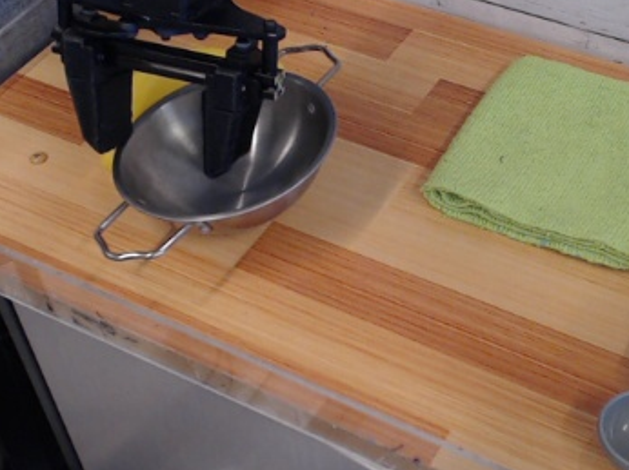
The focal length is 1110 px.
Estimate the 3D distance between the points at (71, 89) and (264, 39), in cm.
9.1
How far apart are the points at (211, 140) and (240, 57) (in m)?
0.04
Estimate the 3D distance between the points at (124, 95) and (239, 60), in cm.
7.3
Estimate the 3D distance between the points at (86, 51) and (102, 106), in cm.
2.8
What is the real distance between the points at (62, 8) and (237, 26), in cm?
8.0
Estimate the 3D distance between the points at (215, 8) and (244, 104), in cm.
4.2
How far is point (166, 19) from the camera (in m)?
0.43
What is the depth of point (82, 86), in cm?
45.7
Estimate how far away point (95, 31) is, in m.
0.46
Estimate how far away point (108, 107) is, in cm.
47.3
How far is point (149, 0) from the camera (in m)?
0.43
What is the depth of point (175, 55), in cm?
44.9
